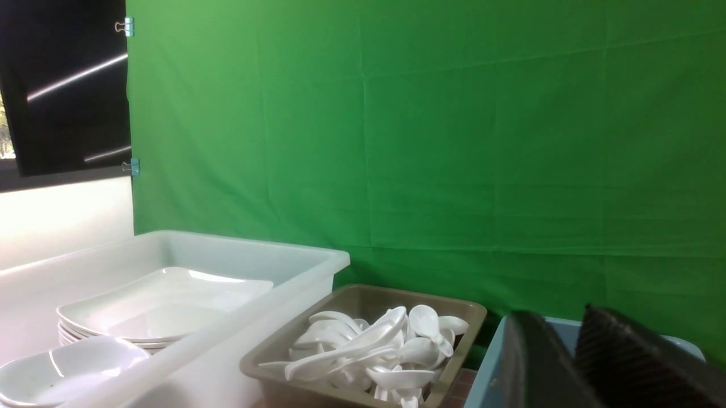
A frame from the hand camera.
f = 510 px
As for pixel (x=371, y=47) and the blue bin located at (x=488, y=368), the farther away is pixel (x=371, y=47).
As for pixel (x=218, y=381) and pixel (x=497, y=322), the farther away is pixel (x=497, y=322).
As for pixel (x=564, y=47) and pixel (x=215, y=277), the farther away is pixel (x=215, y=277).
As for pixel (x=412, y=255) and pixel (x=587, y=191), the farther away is pixel (x=412, y=255).
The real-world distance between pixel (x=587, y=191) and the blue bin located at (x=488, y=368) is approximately two hundred sixty-three millimetres.
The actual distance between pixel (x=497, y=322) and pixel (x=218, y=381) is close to three hundred ninety-three millimetres.
